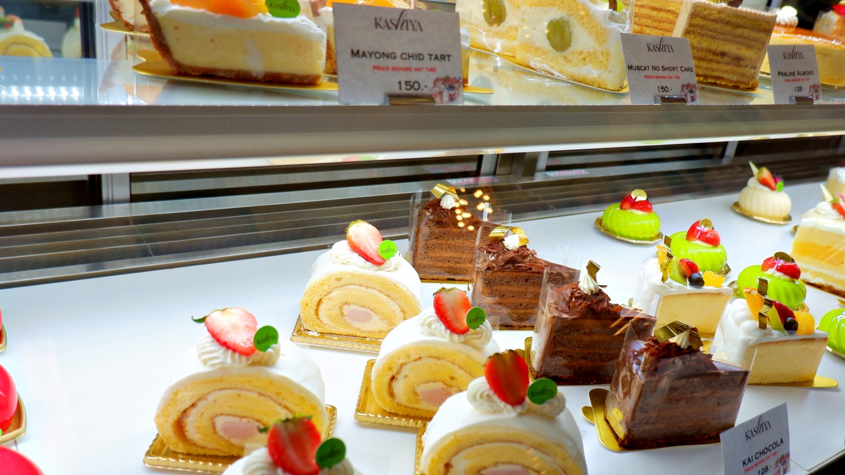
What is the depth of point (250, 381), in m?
0.383
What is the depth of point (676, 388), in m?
0.479
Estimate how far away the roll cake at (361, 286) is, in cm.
52.7
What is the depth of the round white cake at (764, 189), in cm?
106.3
